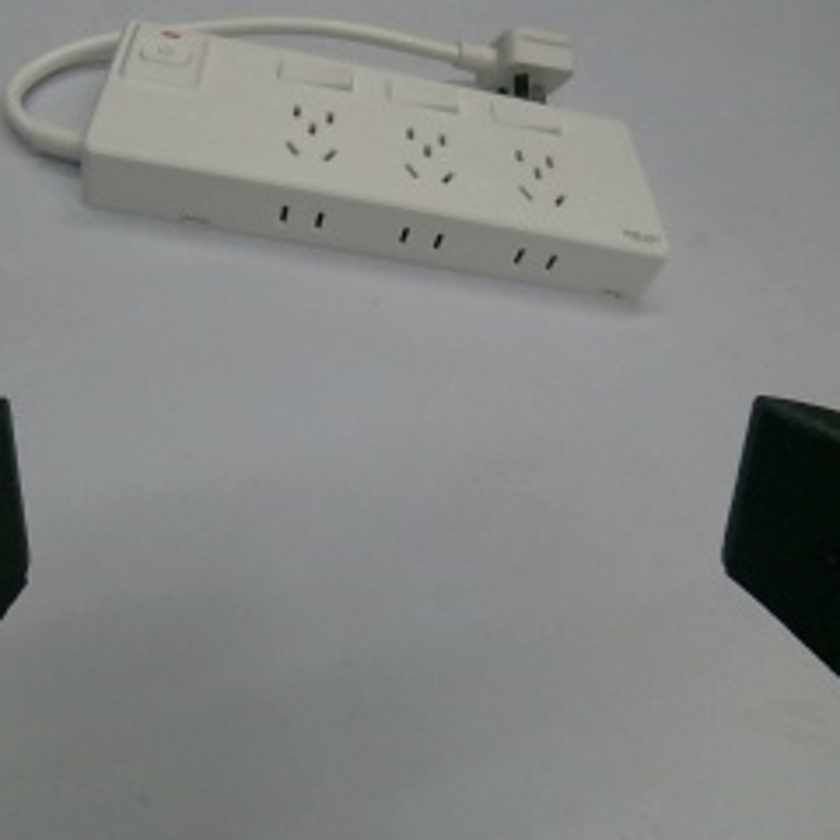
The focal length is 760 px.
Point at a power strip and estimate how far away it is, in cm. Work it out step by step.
Position in the image: (260, 141)
Opposite edges: (94, 109), (653, 208)
Size in the image = sqrt((653 - 94)^2 + (208 - 109)^2) = 568 px
True size ≈ 20.9 cm
Depth = focal length * true size / size in the image = 760 * 20.9 / 568 = 28.0 cm
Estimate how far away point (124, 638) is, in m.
0.185
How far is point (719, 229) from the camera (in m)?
0.333
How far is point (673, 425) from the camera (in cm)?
26.2
